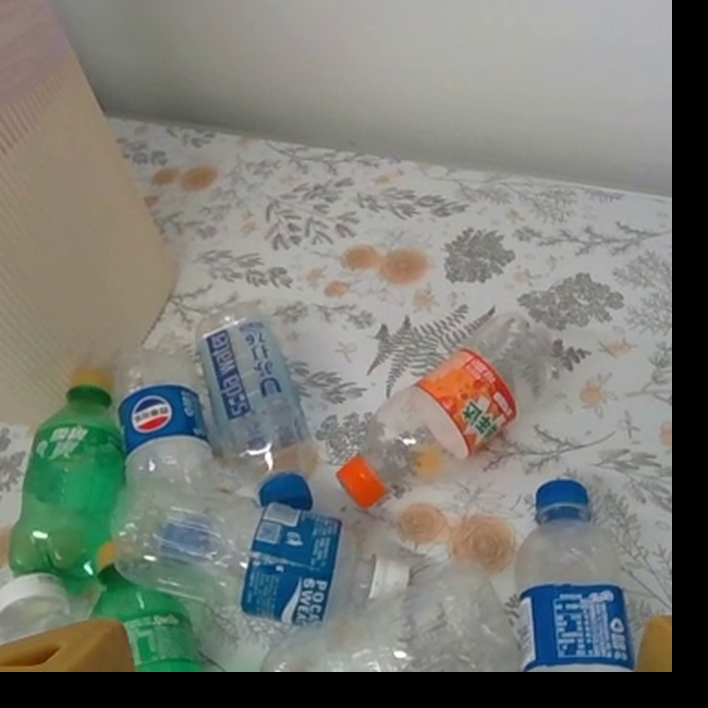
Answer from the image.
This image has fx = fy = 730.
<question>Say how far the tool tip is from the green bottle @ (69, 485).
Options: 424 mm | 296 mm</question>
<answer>424 mm</answer>
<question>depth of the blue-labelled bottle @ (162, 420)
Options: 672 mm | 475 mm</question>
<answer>475 mm</answer>
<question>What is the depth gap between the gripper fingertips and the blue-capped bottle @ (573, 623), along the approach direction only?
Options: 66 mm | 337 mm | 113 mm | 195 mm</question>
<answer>195 mm</answer>
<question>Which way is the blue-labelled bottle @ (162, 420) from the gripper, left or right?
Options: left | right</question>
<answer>left</answer>
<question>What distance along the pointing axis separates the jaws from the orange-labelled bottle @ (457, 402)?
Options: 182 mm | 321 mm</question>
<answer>321 mm</answer>
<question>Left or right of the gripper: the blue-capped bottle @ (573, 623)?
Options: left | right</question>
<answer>right</answer>
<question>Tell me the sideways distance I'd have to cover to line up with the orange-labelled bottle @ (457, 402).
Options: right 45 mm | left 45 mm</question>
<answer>right 45 mm</answer>
